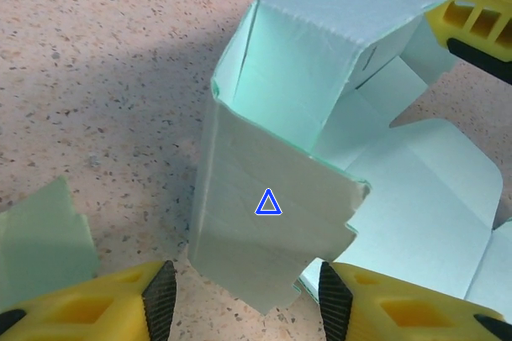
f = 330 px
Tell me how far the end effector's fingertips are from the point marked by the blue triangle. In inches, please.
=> 0.9
